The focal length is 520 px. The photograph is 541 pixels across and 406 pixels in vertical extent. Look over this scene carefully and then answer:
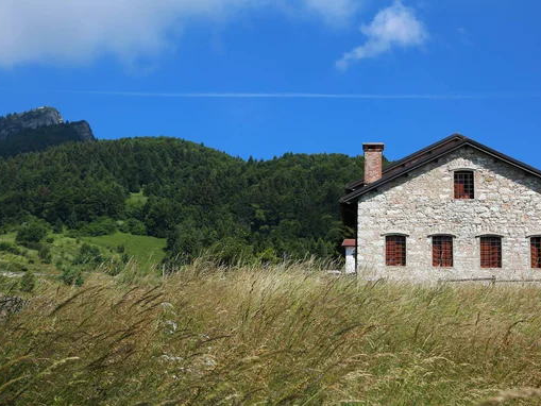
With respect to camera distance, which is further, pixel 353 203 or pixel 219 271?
pixel 353 203

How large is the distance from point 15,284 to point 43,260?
1.87 metres

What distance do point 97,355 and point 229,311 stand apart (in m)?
1.63

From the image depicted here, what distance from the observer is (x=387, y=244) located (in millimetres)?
21869

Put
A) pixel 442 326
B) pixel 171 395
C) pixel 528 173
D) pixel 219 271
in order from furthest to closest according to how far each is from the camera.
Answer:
pixel 528 173
pixel 219 271
pixel 442 326
pixel 171 395

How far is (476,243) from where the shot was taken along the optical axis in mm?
21410

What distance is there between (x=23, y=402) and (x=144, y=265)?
3.73 metres

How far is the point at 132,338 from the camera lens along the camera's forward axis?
134 inches

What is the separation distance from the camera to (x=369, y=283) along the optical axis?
21.5ft

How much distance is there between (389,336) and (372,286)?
5.80ft

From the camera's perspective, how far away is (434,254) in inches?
851

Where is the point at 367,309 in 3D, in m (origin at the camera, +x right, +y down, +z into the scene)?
(0.97, 1.07, 5.19)

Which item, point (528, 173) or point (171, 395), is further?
point (528, 173)

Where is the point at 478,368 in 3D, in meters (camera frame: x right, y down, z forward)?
(1.53, 1.22, 3.80)

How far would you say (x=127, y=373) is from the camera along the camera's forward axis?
3015 millimetres

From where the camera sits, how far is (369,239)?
2190 centimetres

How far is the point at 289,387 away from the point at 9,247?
3.58 meters

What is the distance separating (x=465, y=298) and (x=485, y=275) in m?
16.0

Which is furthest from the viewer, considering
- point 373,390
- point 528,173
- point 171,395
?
point 528,173

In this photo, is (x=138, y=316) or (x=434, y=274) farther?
(x=434, y=274)

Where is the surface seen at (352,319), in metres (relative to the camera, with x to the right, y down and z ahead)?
(0.75, 1.07, 4.79)

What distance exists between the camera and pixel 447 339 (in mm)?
4406

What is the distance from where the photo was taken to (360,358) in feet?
12.2
